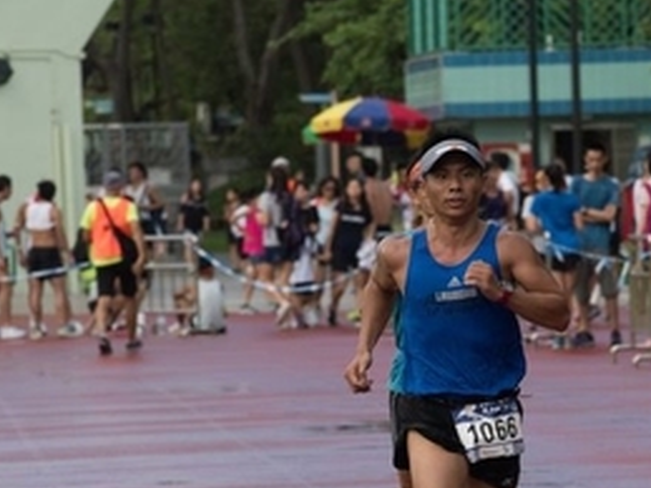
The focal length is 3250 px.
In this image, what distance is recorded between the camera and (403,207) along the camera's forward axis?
48.3 meters

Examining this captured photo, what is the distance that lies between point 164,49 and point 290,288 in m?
40.9

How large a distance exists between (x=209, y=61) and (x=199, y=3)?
1616 millimetres

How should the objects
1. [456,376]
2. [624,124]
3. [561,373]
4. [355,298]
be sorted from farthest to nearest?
[624,124], [355,298], [561,373], [456,376]

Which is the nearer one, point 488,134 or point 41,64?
point 41,64

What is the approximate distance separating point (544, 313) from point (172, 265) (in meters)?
29.1

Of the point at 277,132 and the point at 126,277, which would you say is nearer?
the point at 126,277

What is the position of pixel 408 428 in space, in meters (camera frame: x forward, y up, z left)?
(10.60, -0.60, -0.27)

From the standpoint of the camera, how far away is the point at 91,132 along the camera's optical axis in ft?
196

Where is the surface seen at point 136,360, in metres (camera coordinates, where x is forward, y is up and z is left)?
(30.78, -1.10, 1.78)

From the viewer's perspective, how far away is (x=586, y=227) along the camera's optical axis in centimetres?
3094

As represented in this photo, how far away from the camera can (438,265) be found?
34.7ft

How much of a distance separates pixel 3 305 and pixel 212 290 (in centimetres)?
281

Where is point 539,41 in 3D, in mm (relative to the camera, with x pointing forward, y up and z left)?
(53497, 3330, -3514)

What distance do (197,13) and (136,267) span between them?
47.2 m

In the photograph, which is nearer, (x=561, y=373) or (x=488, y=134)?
(x=561, y=373)

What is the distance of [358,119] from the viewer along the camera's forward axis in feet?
157

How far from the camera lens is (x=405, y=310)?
10.7 meters

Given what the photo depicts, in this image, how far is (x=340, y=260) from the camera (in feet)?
119

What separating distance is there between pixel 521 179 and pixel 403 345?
3190cm

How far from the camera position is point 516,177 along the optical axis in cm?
4360

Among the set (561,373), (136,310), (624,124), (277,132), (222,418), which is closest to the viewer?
(222,418)

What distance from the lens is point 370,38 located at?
199ft
